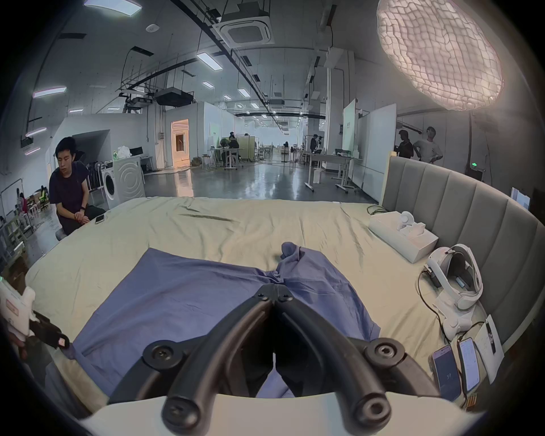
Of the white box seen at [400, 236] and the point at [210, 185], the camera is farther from the point at [210, 185].
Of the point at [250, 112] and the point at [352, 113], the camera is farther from the point at [250, 112].
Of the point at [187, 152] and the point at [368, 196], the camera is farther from the point at [187, 152].
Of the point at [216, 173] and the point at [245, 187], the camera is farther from the point at [216, 173].
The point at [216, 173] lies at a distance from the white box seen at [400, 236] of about 5.16 metres.
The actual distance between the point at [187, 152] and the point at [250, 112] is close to 3.50 metres.
